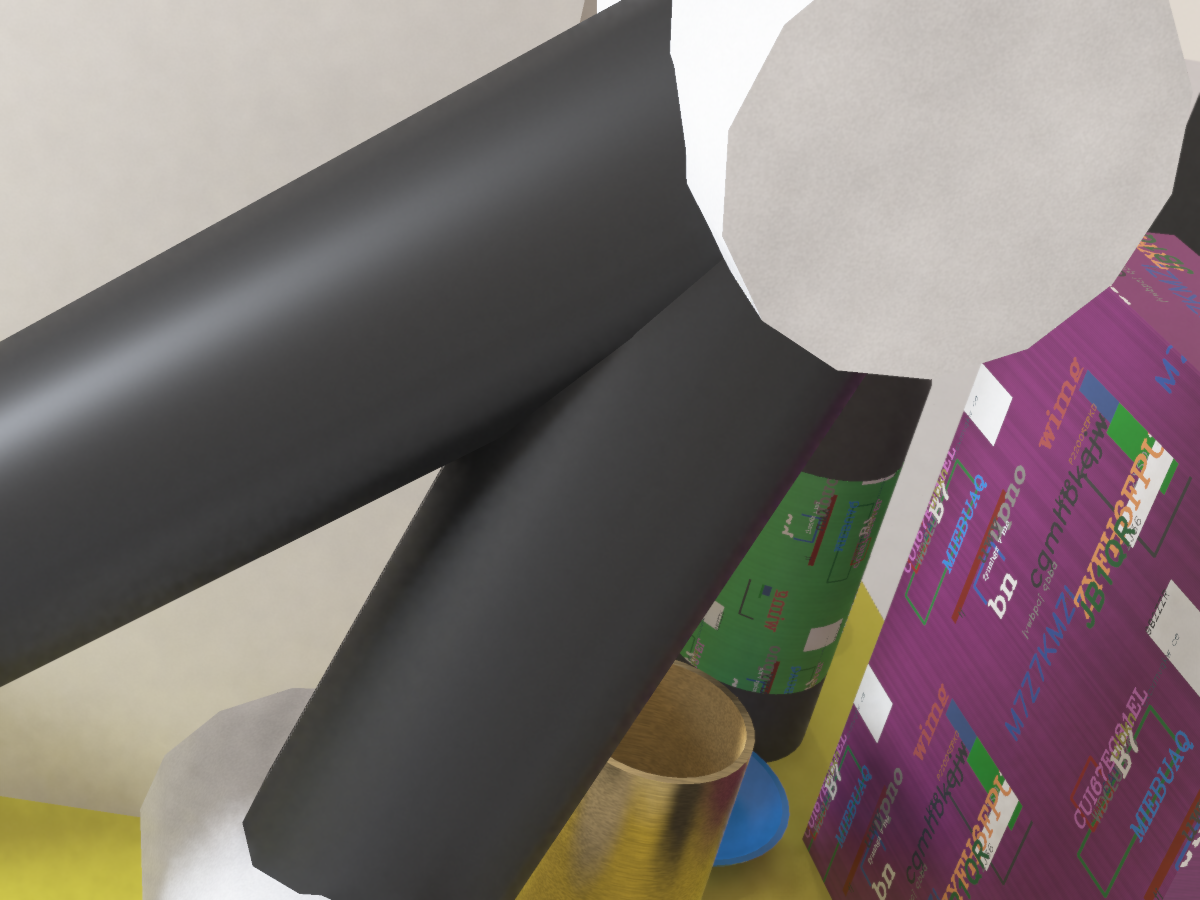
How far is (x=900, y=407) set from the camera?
696mm

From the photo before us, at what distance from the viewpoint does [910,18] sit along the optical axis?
1.069 feet

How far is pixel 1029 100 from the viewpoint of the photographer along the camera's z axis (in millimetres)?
341

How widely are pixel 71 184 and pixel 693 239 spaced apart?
0.255 meters

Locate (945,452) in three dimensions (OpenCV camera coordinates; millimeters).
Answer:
(582, 4, 2973)

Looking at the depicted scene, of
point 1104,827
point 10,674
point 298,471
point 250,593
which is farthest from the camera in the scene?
point 250,593

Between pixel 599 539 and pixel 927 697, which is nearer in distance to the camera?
pixel 599 539

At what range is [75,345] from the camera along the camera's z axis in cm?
39.8

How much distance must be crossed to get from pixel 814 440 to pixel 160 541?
0.496 ft

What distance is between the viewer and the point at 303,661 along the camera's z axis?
63.5cm

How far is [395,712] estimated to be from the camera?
0.427 meters

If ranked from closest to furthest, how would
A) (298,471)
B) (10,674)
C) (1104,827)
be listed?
(298,471) → (10,674) → (1104,827)

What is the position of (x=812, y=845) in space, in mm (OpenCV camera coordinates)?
(88, 165, 735)

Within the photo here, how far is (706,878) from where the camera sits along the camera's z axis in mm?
634

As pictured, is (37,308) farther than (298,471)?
Yes

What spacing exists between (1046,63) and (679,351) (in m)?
0.096

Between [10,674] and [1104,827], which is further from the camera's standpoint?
[1104,827]

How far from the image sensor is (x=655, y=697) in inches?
25.67

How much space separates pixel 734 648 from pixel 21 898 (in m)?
0.300

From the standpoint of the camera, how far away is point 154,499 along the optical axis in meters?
0.393

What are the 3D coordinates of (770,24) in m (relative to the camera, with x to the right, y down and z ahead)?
(0.031, -0.078, 0.326)

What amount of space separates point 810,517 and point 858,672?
17.1 cm

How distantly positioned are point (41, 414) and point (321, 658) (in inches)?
10.08
